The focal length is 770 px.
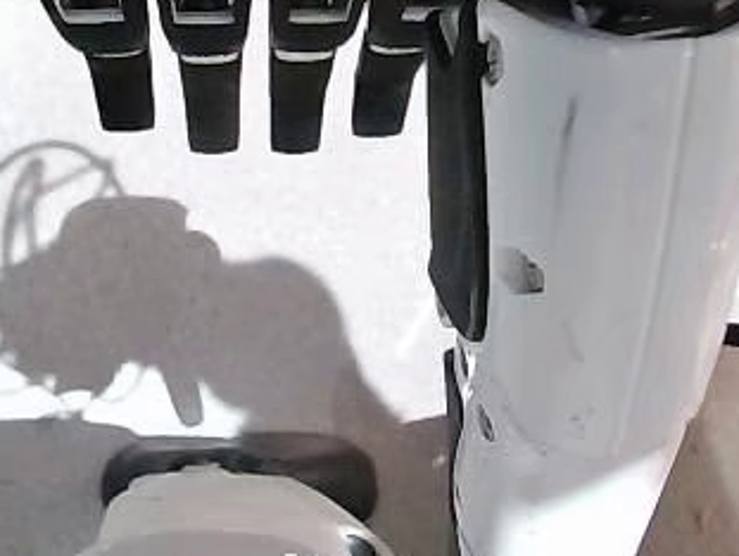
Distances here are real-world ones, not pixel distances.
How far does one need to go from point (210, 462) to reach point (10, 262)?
0.18 m

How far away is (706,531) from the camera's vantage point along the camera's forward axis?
1.991ft

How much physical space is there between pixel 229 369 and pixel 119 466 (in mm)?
91

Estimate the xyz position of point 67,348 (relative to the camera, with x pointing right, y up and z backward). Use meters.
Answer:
(-0.193, -0.045, -0.479)

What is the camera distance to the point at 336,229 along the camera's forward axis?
544 millimetres

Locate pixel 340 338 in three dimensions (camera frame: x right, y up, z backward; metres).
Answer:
(-0.021, -0.041, -0.540)

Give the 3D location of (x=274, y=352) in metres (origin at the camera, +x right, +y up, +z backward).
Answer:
(-0.065, -0.050, -0.523)

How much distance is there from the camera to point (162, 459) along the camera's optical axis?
49.4 centimetres

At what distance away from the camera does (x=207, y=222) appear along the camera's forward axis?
51.4 cm

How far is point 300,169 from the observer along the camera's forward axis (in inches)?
21.20

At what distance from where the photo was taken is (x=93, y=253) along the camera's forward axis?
48.7cm

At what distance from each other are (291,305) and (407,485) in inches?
5.69

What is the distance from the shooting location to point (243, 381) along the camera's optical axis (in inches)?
20.27

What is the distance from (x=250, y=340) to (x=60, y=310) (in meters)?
0.13

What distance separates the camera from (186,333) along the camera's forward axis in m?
0.50

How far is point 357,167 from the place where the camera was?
553 millimetres
